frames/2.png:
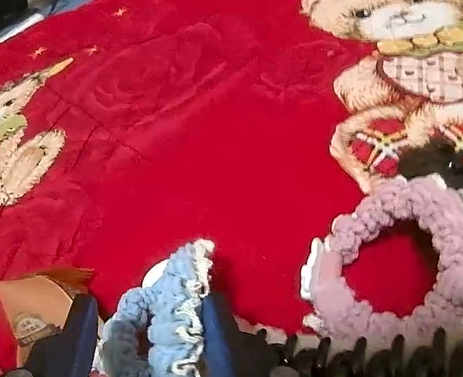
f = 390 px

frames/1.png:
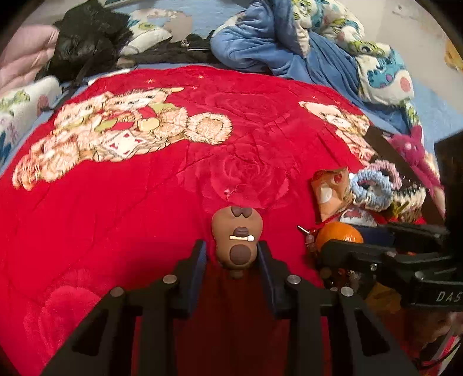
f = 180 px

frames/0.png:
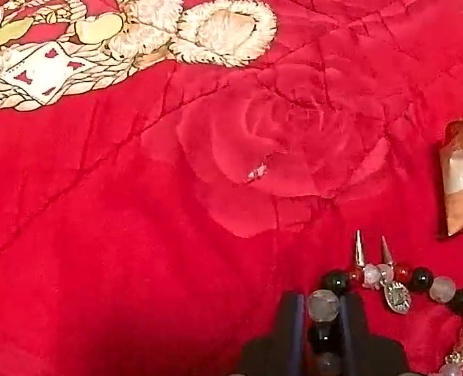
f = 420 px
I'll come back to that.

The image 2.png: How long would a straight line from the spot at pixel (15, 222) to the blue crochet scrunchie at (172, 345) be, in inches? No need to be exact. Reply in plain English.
7 in

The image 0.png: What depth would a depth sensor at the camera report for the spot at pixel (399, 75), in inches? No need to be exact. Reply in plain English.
Maybe 9 in.

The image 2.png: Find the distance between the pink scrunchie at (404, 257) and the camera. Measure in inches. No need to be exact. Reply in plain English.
Maybe 5 in.

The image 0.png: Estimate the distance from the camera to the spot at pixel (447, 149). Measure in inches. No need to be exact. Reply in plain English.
It's 6 in away.

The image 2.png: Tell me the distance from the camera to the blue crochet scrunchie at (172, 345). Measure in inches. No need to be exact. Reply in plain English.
4 in from the camera.

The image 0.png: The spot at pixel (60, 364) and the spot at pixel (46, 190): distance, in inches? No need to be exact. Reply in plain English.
Roughly 3 in.

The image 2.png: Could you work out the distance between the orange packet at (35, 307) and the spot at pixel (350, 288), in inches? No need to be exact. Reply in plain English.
About 5 in.

